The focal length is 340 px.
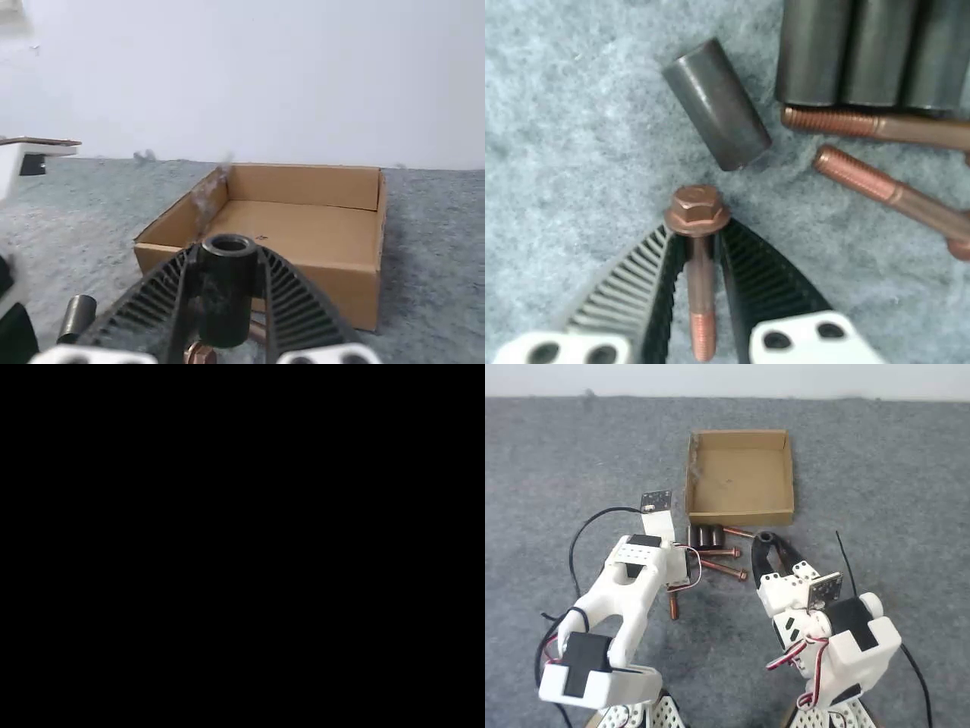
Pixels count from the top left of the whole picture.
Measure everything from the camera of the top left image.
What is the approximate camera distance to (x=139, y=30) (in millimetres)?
574

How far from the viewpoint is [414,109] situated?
1.555ft

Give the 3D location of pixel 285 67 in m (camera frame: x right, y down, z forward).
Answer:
(0.070, -0.168, 0.516)

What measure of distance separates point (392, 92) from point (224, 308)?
44.9 centimetres

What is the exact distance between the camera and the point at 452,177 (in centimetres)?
44.5

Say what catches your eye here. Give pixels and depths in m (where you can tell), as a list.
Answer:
- cardboard box [303,221]
- black sleeve [227,292]: 0.117 m

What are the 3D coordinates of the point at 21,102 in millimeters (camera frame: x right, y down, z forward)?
(-459, -161, 728)

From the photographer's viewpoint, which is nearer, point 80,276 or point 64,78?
point 80,276

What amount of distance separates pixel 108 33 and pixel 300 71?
340 mm

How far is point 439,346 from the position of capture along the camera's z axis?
0.769ft

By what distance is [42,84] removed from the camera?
0.69 metres

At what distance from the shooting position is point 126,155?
0.69 metres

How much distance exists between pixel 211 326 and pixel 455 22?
46.6 cm

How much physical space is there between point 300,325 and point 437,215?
1.140ft

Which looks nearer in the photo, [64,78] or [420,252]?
[420,252]

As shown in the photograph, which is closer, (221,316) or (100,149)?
(221,316)

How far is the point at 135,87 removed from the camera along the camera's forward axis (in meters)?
0.62

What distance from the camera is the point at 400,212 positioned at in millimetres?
391
